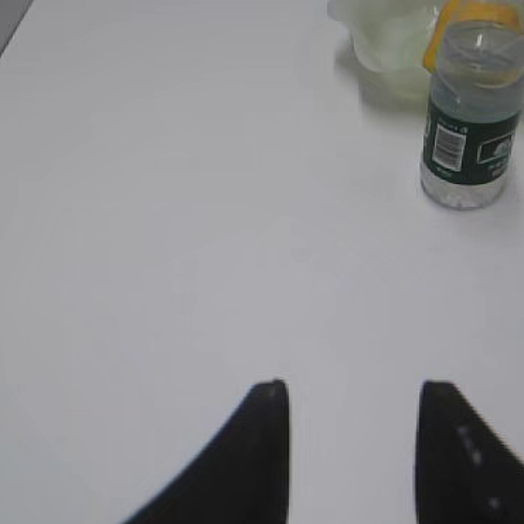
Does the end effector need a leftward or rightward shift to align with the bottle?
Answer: Right, I think.
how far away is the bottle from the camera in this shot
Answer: That's 40.1 centimeters.
